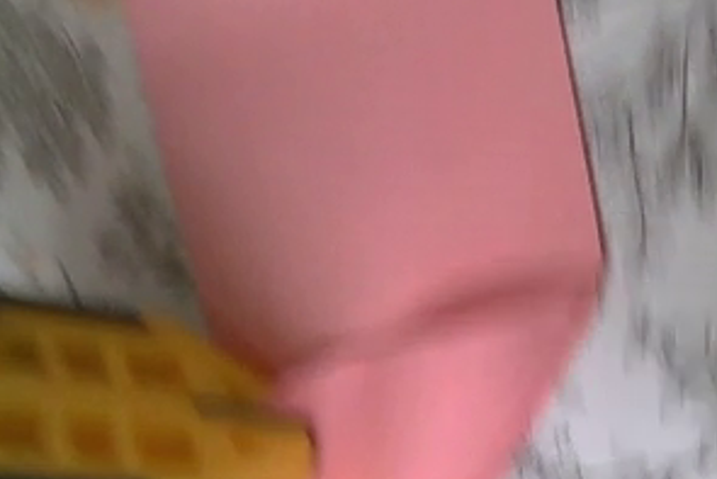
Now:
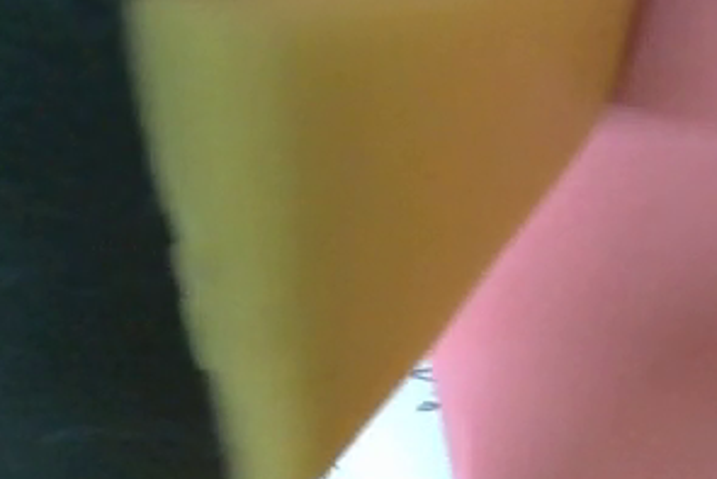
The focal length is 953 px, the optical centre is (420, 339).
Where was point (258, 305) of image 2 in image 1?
out of view
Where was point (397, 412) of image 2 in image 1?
out of view
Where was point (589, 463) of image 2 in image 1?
out of view
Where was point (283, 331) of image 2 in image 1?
out of view
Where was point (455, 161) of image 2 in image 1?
out of view
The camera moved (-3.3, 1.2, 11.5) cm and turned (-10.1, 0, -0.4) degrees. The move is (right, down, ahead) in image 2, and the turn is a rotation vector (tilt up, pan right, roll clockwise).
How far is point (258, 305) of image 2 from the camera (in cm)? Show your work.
Match in image 1: out of view, so can't triangulate
Depth ~ 4.2 cm
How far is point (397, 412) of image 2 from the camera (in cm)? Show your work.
Match in image 1: out of view, so can't triangulate
Depth ~ 9.9 cm
